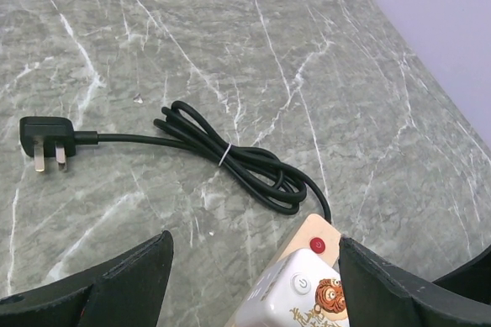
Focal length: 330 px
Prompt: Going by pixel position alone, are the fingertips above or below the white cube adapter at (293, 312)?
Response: above

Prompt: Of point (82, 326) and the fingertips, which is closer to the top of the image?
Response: the fingertips

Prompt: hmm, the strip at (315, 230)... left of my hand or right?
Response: right

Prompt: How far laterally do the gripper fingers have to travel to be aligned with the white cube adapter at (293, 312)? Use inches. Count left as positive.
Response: -0.8

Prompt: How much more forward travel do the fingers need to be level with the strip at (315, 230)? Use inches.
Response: 3.8

